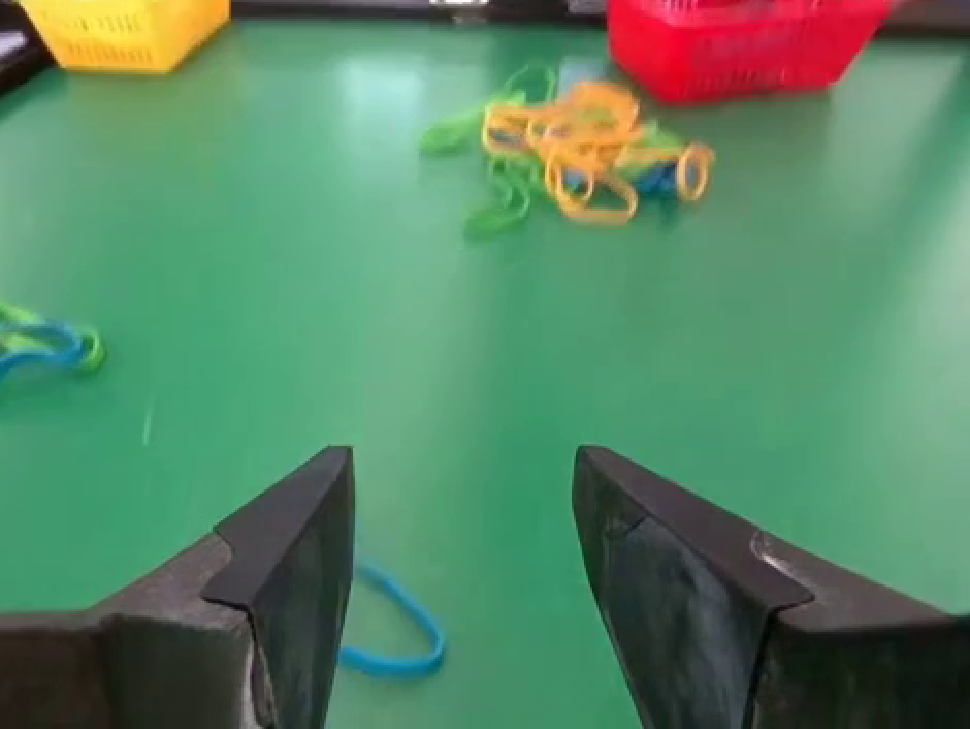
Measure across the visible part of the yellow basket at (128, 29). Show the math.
Real size ≈ 13.5 cm
Opposite edges: (36, 28), (217, 28)
Apparent size = 217 - 36 = 181 px
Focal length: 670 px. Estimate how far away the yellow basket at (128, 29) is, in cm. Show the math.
Distance = focal length × real size / apparent size = 670 × 13.5 / 181 = 50.0 cm
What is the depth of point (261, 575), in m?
0.07
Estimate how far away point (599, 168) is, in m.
0.35
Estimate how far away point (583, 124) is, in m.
0.38
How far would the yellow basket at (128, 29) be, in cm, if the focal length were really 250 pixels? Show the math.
Distance = focal length × real size / apparent size = 250 × 13.5 / 181 = 18.6 cm
